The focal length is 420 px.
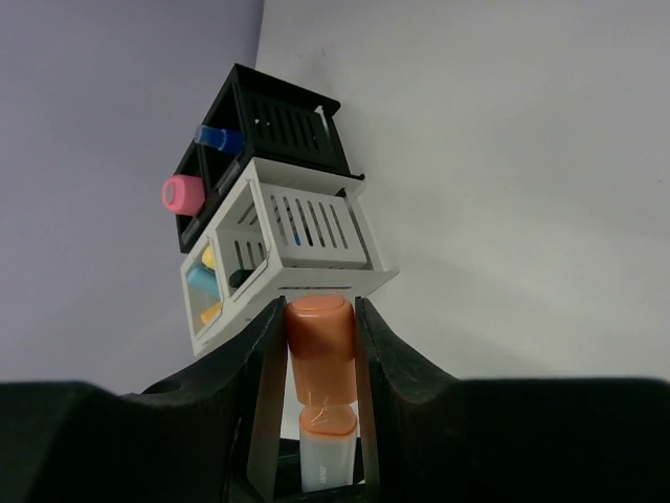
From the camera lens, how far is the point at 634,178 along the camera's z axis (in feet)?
0.794

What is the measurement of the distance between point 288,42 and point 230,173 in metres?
0.296

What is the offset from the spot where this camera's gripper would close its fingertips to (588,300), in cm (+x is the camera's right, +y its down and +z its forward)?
(16.3, 0.9, 10.8)

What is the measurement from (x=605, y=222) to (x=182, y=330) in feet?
1.982

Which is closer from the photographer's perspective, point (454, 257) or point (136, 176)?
point (454, 257)

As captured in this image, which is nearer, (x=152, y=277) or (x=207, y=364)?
(x=207, y=364)

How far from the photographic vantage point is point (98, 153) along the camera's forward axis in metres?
0.547

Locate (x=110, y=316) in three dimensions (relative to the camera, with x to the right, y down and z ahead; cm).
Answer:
(-33.0, 9.1, 59.8)

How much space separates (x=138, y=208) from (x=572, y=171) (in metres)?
0.544

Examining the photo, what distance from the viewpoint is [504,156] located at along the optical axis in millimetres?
308

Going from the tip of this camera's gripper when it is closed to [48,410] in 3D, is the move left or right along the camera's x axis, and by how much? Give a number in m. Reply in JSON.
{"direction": "left", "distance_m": 0.018}

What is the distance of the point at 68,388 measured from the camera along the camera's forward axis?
0.035 metres

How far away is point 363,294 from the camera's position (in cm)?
40.5

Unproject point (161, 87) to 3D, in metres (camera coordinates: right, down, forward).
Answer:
(-0.246, -0.234, 0.576)

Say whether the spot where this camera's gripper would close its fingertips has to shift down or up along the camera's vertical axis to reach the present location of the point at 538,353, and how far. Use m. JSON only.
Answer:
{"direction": "down", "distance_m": 0.048}

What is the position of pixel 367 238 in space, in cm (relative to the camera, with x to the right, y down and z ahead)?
(3.0, -1.6, 40.4)

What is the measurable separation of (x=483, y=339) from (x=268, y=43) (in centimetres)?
52.8

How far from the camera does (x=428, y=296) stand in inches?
13.91

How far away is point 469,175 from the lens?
330 mm

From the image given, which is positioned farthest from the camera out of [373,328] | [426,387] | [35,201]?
[35,201]

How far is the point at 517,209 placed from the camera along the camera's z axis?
0.297 metres

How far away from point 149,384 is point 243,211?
16.76 inches

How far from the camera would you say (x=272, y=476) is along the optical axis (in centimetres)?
10.2

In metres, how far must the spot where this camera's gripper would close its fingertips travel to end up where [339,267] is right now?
0.216

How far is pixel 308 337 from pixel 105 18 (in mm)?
583

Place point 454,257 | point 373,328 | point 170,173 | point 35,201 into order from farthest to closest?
point 170,173
point 35,201
point 454,257
point 373,328
